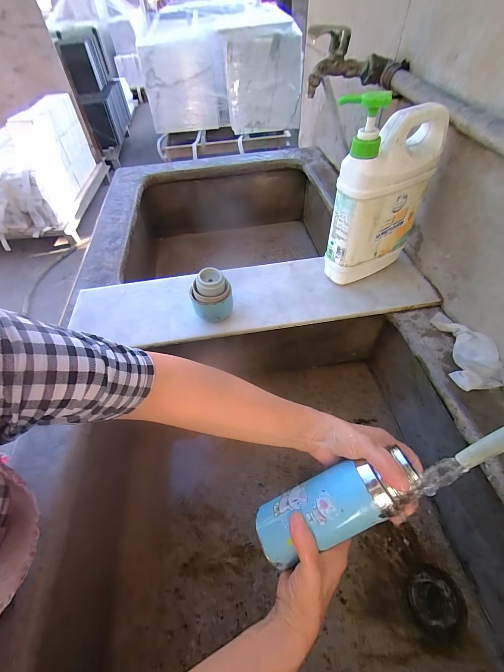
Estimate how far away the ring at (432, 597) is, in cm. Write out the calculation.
Edge pixels: (435, 566), (435, 637)
Physical size ≈ 10.2 cm
Apparent size = 637 - 566 = 71 px
Focal length ≈ 280 px
Depth = focal length · physical size / apparent size = 280 · 10.2 / 71 = 40.2 cm
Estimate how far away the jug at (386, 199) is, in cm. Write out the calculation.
Edge pixels: (380, 90), (364, 277)
Physical size ≈ 27.9 cm
Apparent size = √((380 - 364)² + (277 - 90)²) = 188 px
Depth = focal length · physical size / apparent size = 280 · 27.9 / 188 = 41.6 cm
